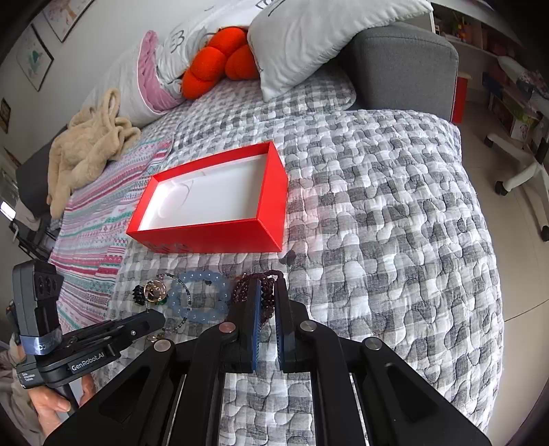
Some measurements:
Measured from the camera, the farther of the orange plush toy at <220, 62> and the grey checked quilt at <395, 206> is the orange plush toy.
Measured from the camera, the farther of the striped patterned blanket at <103, 233> and pixel <190, 333> is the striped patterned blanket at <103, 233>.
Measured from the camera, the farther of pixel <395, 238> and pixel <164, 301> is pixel <164, 301>.
Measured from the camera, the farther of pixel <296, 204> and pixel <262, 61> is pixel <262, 61>.
Measured from the camera, the farther of pixel <401, 338> and pixel <348, 58> is pixel <348, 58>.
